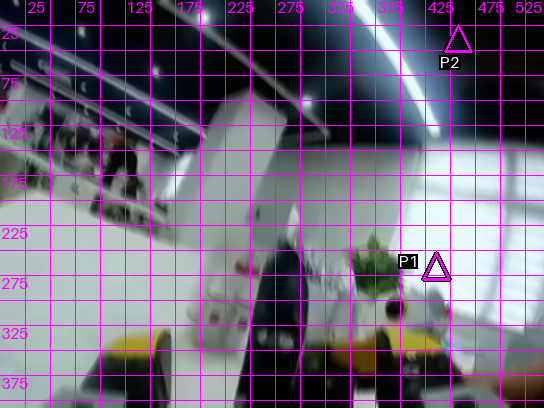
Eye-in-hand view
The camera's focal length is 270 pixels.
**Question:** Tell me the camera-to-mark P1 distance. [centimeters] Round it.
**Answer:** 208 centimetres

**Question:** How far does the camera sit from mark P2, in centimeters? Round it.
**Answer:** 138 centimetres

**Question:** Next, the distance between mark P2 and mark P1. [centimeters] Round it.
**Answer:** 195 centimetres

